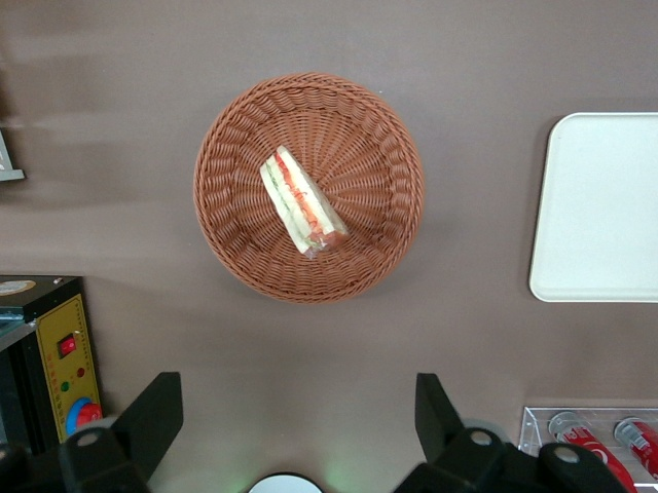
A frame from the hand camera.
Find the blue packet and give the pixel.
Blue packet not visible
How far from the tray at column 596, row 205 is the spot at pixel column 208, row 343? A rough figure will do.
61 cm
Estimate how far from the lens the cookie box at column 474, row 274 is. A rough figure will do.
No cookie box visible
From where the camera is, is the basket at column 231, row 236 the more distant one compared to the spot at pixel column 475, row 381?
No
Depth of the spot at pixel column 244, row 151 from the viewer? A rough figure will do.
54 cm
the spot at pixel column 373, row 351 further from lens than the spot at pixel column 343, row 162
Yes
